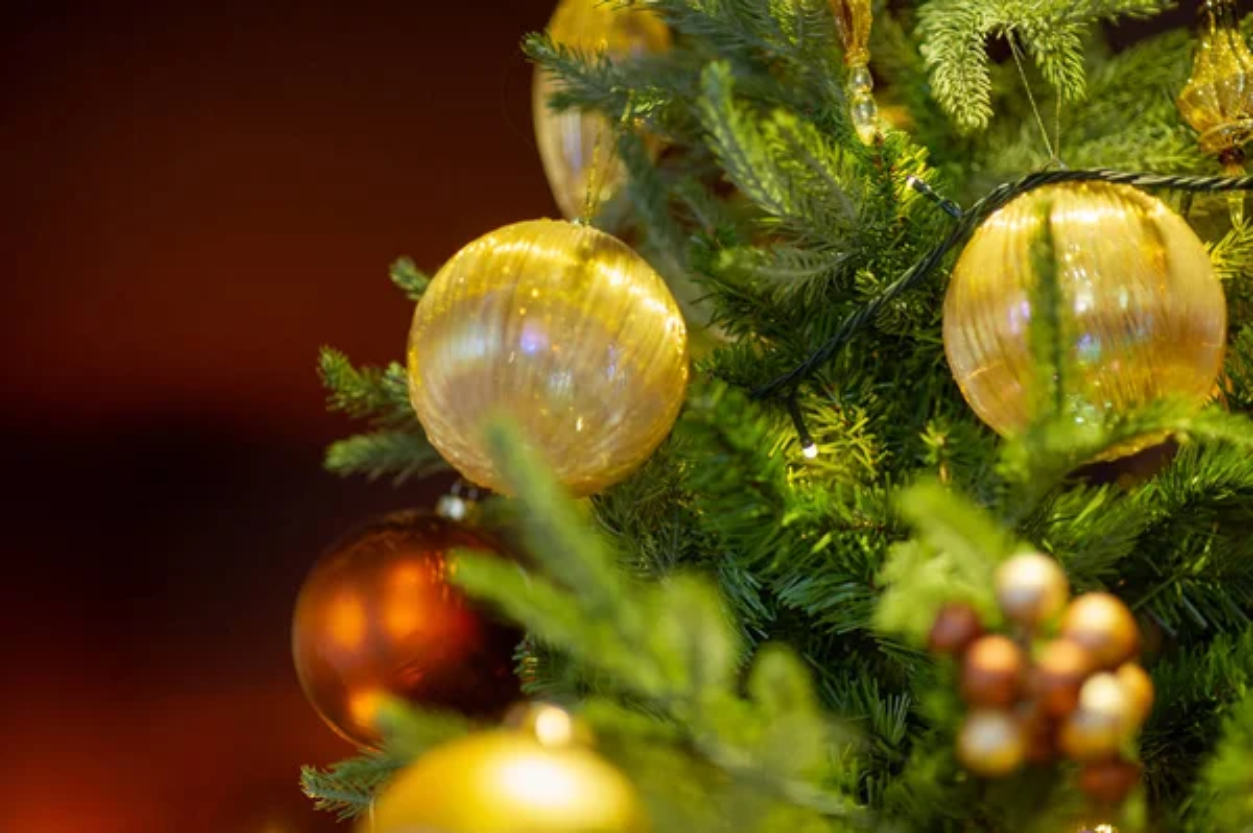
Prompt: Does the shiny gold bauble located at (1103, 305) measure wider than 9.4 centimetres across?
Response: no

